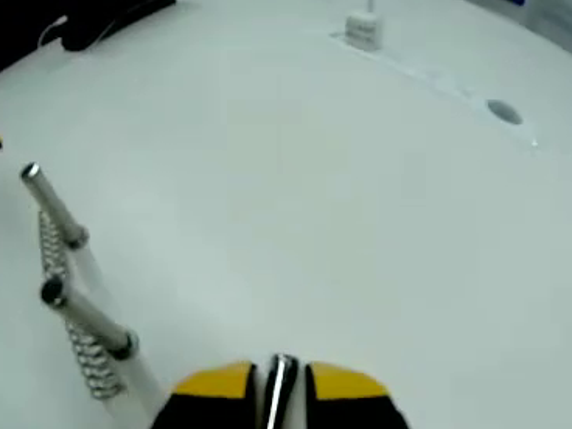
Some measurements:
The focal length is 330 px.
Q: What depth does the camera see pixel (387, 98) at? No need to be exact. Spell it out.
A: twenty-five centimetres
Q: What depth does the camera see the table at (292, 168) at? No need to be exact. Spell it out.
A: twenty centimetres
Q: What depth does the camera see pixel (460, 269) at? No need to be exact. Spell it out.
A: fifteen centimetres
